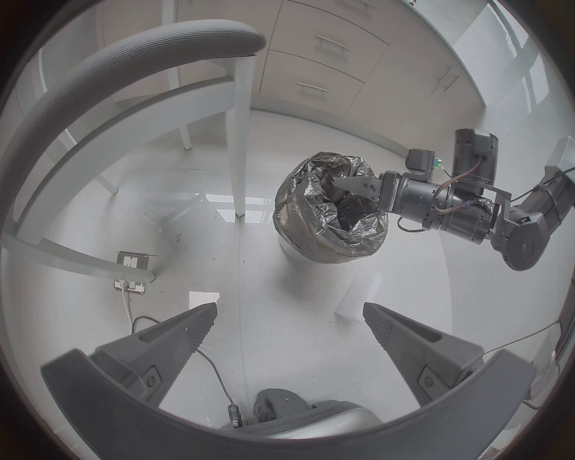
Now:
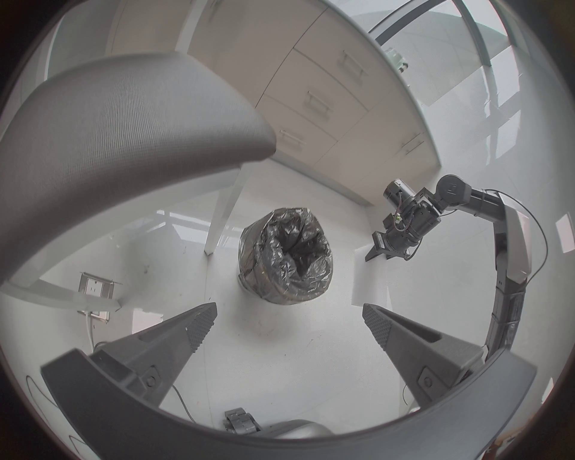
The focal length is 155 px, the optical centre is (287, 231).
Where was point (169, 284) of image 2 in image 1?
[202, 249]
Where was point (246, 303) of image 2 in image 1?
[285, 264]
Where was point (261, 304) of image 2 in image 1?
[301, 263]
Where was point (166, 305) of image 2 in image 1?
[200, 271]
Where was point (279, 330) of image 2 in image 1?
[322, 294]
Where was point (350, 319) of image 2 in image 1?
[402, 283]
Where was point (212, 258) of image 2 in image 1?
[244, 220]
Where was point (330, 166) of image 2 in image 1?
[363, 113]
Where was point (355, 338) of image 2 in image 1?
[408, 306]
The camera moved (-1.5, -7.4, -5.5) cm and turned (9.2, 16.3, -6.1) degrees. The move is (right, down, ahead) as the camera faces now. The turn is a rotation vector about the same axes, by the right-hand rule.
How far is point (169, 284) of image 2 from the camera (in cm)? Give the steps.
Same point in image 1: (202, 249)
Lens distortion: too large to triangulate
Depth by eye ~ 37.4 cm
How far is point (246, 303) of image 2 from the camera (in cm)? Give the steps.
Same point in image 1: (285, 264)
Lens distortion: too large to triangulate
Depth by eye ~ 47.9 cm
